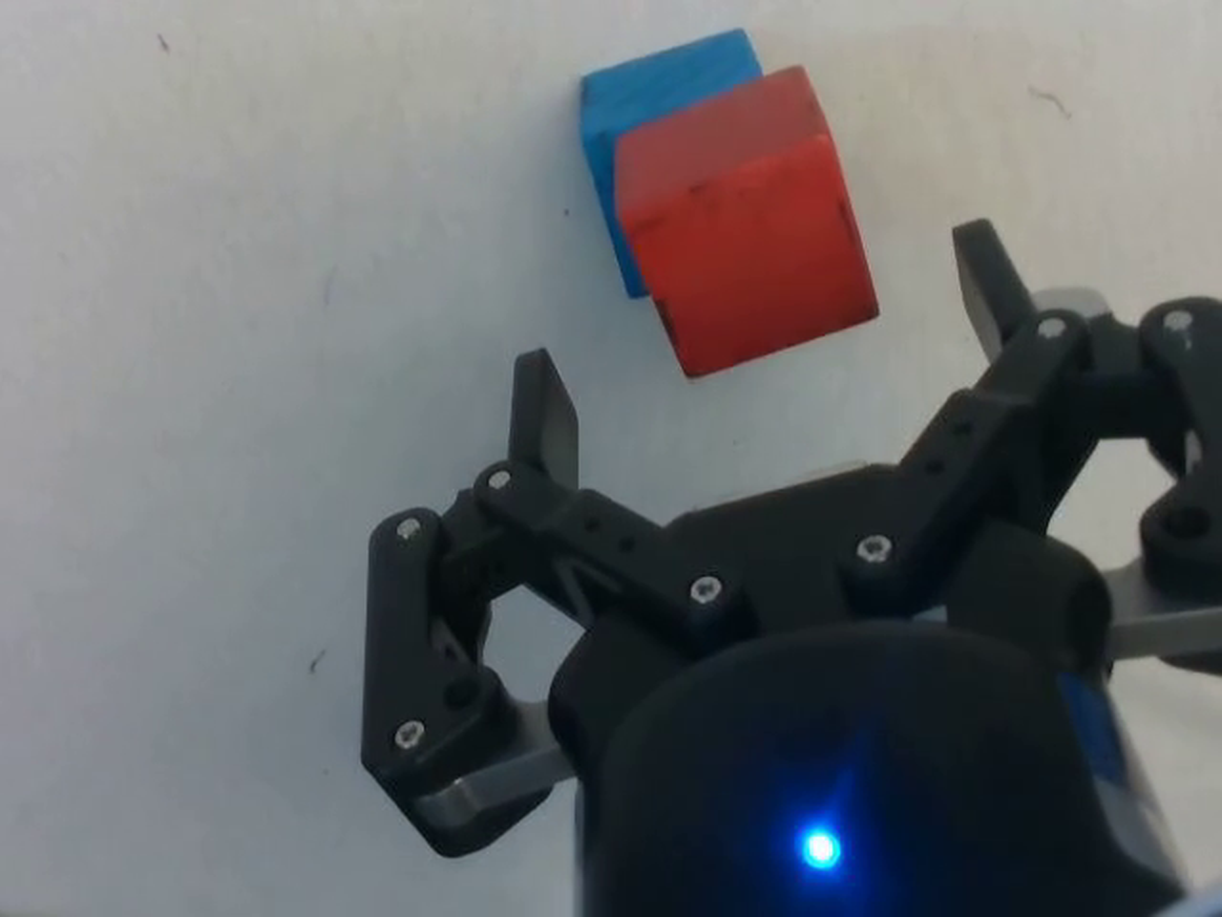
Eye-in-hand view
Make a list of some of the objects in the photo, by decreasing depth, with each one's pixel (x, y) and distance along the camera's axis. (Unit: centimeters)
blue cube: [627, 96]; 31.2 cm
red cube: [734, 211]; 25.0 cm

